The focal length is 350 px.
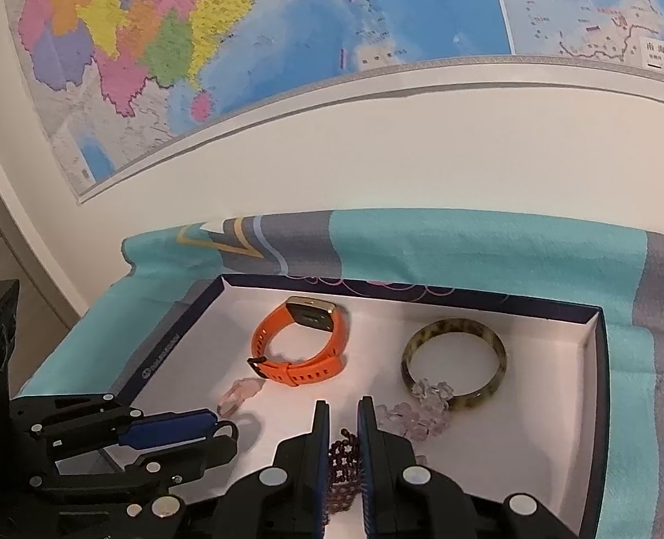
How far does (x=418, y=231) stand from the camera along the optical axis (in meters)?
0.258

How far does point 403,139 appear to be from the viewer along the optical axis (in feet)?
0.787

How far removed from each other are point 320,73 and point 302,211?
0.136 m

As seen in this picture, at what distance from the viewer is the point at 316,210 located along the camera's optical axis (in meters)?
0.321

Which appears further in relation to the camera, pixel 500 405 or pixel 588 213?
pixel 588 213

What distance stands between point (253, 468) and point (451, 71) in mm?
275

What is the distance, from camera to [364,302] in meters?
0.235

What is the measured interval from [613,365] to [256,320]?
0.855 feet

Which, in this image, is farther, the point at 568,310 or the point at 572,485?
the point at 568,310

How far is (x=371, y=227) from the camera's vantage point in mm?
279

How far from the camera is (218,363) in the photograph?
0.250 m

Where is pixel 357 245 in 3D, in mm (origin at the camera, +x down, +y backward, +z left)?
(-20, -290, -22)

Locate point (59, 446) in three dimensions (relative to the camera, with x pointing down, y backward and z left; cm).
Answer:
(8.6, -12.2, 14.8)

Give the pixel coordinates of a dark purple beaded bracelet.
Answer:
(341, 470)

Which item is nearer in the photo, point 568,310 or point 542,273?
point 568,310

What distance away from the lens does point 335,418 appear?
0.183 metres

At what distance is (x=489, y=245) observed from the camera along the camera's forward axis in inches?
9.06

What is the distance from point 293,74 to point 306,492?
0.903 feet
